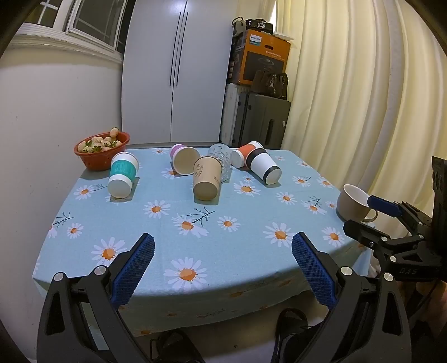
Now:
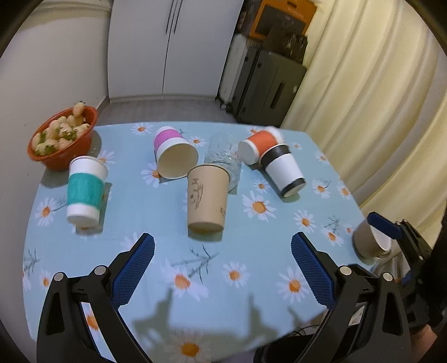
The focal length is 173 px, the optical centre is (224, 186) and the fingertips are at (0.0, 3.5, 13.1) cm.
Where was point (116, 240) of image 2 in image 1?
[141, 203]
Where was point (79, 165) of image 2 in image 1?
[121, 156]
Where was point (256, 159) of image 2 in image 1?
[242, 161]
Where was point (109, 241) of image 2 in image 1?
[136, 204]
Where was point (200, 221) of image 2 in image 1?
[201, 182]
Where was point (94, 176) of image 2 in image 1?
[131, 163]
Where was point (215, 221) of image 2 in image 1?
[211, 182]
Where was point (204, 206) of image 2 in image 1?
[203, 175]
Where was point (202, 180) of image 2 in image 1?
[202, 164]
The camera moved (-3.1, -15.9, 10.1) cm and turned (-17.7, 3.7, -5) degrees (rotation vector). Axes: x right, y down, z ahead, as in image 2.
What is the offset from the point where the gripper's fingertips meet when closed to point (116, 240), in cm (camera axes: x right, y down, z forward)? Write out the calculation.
In image 1: (141, 203)
Lens distortion: too large to triangulate
Depth by eye: about 21.0 cm
Right of the camera: about -16.0 cm
Down from the camera: about 7.9 cm
Offset = (right, down, depth) - fingertips = (-16.0, 7.9, 21.0) - (0.0, 3.5, 13.1) = (-16.0, 4.4, 7.9) cm
Between the fingers? no
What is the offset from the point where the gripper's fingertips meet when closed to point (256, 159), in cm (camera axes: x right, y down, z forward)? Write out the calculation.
In image 1: (242, 161)
Lens distortion: small
With the camera's turn undone = (242, 161) rotated by (17.7, -3.7, 5) degrees = (237, 104)
Parallax in y = 104 - 159 = -55 px
Pixels from centre = 104 - 186 = -82 px
Depth = (focal length * move down - pixels from centre * move ahead) / parallax = (173 * (-15.9) - (-82) * 10.1) / (-55) = (-2750.7 - (-828.2)) / (-55) = -1922.5 / (-55) = 35.0 cm
Right of the camera: about 6.6 cm
Down from the camera: about -5.7 cm
Offset = (right, down, depth) - fingertips = (6.6, -5.7, 35.0) - (0.0, 3.5, 13.1) = (6.6, -9.2, 21.9) cm
Between the fingers? no
